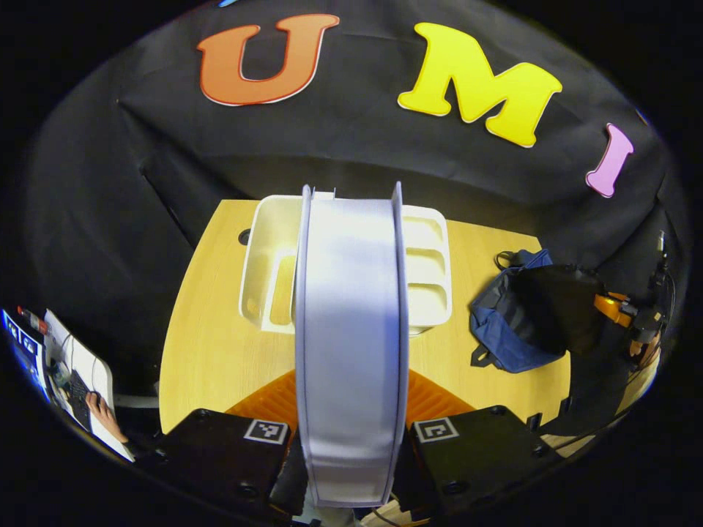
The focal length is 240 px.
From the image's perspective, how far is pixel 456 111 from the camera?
0.315 m

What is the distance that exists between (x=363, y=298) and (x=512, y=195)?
0.614m

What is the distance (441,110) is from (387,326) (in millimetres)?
452

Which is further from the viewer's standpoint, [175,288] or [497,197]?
[175,288]

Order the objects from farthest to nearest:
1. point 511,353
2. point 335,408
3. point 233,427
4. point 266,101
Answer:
point 511,353 > point 266,101 > point 335,408 > point 233,427

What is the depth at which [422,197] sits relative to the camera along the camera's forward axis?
1.771ft

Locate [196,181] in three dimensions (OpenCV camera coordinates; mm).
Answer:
(-440, -266, 512)

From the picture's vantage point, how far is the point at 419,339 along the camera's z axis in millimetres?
453

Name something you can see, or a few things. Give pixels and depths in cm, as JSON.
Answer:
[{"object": "schoolbag", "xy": [508, 337], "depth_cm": 43.8}, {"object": "table", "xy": [208, 351], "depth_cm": 36.9}, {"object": "bookshelf", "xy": [266, 263], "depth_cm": 45.1}, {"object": "book", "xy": [351, 329], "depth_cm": 9.2}]

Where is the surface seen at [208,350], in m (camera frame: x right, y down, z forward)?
(-0.288, 0.196, 0.370)

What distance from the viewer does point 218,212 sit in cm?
56.0

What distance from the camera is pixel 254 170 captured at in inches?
19.10

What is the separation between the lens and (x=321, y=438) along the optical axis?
7.3 cm

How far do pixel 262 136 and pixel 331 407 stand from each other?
52.5cm

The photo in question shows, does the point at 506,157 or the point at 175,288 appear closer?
the point at 506,157

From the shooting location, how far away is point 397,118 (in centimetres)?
35.5

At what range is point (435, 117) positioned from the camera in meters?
0.339

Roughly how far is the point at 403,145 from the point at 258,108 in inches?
12.24
